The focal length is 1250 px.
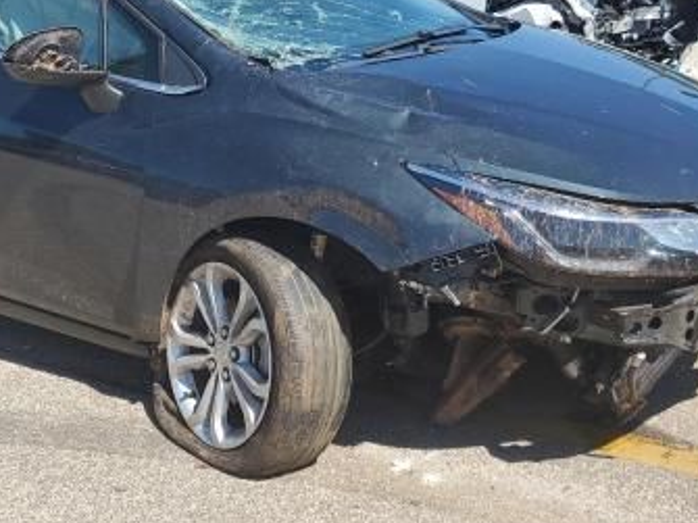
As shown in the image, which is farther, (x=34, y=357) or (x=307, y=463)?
(x=34, y=357)

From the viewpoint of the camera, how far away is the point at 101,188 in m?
3.81

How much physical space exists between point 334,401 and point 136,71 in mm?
1185

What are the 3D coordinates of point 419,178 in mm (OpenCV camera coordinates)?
(186, -221, 3321)

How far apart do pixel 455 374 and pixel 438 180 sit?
65 centimetres

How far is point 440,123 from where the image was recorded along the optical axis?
344cm

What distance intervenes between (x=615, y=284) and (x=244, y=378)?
3.58 ft

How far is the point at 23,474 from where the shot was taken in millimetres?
3667

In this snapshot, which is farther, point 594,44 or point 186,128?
point 594,44

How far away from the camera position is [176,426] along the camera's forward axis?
387 cm

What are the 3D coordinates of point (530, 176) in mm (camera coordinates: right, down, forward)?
(470, -224, 3308)

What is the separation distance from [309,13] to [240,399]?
135 centimetres

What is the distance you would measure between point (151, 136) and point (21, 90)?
22.0 inches

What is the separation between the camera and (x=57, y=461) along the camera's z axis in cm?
375

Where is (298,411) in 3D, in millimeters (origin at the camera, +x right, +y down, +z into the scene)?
(-140, 414, 3491)

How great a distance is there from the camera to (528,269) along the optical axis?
322 cm

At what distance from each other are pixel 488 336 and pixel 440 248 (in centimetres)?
38

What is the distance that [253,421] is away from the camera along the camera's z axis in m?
3.61

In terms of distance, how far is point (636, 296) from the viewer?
129 inches

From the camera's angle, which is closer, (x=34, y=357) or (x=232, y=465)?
(x=232, y=465)

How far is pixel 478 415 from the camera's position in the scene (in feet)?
13.5
